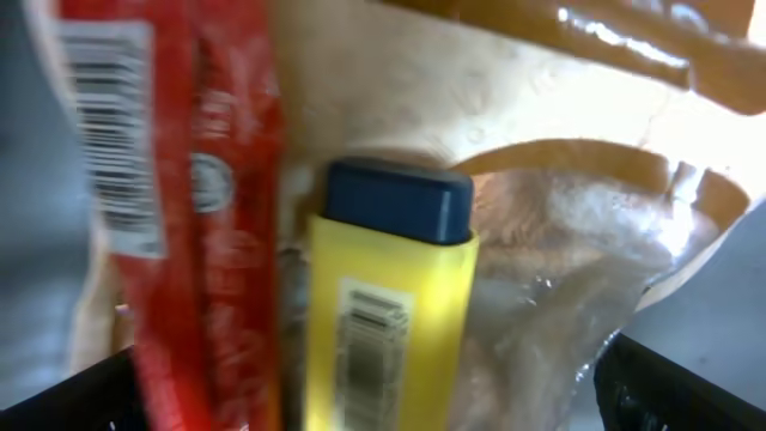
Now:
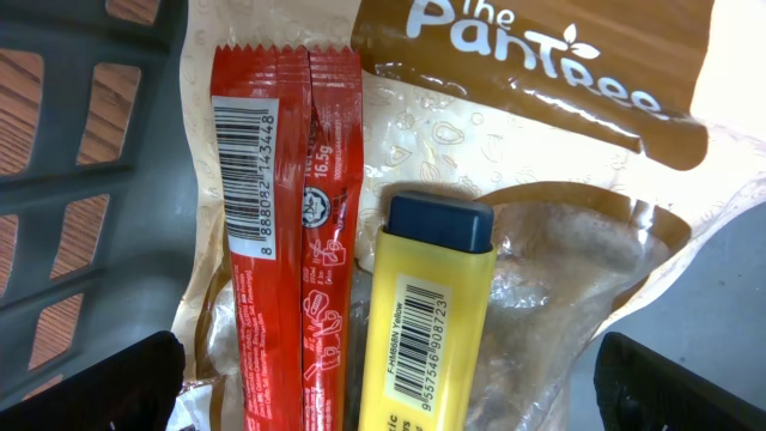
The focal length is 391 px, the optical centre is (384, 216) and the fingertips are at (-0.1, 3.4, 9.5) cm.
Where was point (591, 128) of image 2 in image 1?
[616, 55]
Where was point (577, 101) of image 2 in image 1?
[595, 12]
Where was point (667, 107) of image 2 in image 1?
[720, 26]
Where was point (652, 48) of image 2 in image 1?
out of view
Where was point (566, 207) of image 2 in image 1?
[575, 175]
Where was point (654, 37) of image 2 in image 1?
out of view
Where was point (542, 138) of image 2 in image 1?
[542, 73]
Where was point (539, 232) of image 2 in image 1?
[535, 210]
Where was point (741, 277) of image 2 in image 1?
out of view
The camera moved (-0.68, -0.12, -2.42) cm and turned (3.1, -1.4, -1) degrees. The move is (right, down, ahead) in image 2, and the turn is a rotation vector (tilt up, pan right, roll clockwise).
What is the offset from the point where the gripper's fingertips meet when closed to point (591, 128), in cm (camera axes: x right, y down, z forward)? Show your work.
Match in image 1: (616, 55)
Lens distortion: small
Corrected for the turn = (616, 55) rotated by (-3.1, 1.4, 1) degrees = (627, 81)
Parallax in y = 81 - 128 = -47 px
Pixels from centre = 81 - 216 = -135 px
Depth = (focal length * move down - pixels from centre * move ahead) / parallax = (391 * (-0.12) - (-135) * (-2.42)) / (-47) = (-46.92 - 326.7) / (-47) = -373.62 / (-47) = 7.9 cm
Right of the camera = (x - centre x) * depth / focal length = (591 - 384) * 7.9 / 391 = 4.2 cm
Down from the camera = (y - centre y) * depth / focal length = (128 - 216) * 7.9 / 391 = -1.8 cm
From the fingertips = (right, down, depth) - fingertips = (4.2, -1.8, 7.9) - (-0.1, 3.4, 9.5) = (4.3, -5.2, -1.6) cm
Between the fingers? no
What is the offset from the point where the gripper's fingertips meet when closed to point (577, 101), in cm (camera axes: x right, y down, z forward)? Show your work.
Match in image 1: (595, 12)
Lens distortion: small
Corrected for the turn = (595, 12) rotated by (-3.1, 1.4, 1) degrees = (605, 39)
Parallax in y = 39 - 101 = -62 px
Pixels from centre = 39 - 216 = -177 px
Depth = (focal length * move down - pixels from centre * move ahead) / parallax = (391 * (-0.12) - (-177) * (-2.42)) / (-62) = (-46.92 - 428.34) / (-62) = -475.26 / (-62) = 7.7 cm
Right of the camera = (x - centre x) * depth / focal length = (577 - 384) * 7.7 / 391 = 3.8 cm
Down from the camera = (y - centre y) * depth / focal length = (101 - 216) * 7.7 / 391 = -2.3 cm
From the fingertips = (right, down, depth) - fingertips = (3.8, -2.3, 7.7) - (-0.1, 3.4, 9.5) = (3.9, -5.7, -1.8) cm
Between the fingers? no
